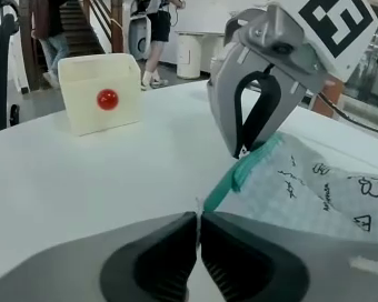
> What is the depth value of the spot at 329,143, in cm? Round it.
approximately 26 centimeters
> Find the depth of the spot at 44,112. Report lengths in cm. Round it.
approximately 135 centimeters
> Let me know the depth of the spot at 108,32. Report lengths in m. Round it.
approximately 2.39 meters
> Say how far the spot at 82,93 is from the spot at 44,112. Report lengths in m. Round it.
approximately 1.76 meters
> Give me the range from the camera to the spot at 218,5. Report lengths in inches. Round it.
approximately 81 inches
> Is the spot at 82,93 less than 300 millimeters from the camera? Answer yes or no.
yes
